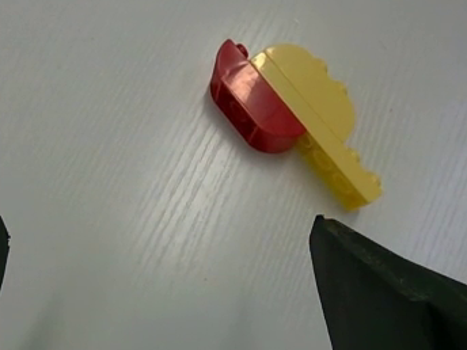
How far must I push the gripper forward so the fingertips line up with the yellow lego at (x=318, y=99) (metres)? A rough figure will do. 0.12 metres.
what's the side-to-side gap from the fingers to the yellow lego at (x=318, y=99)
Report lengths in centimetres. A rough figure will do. 8 centimetres to the right.
